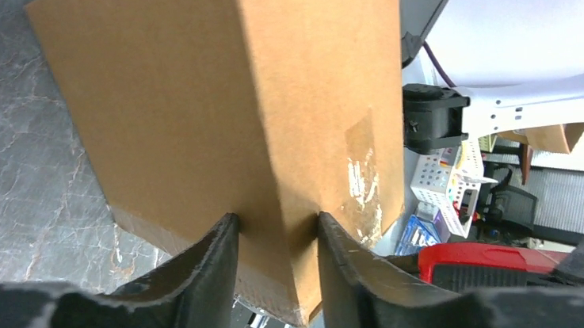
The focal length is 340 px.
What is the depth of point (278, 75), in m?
0.11
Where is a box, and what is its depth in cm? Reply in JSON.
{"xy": [229, 82], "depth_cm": 11.3}
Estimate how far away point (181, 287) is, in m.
0.07
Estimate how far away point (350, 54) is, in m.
0.14
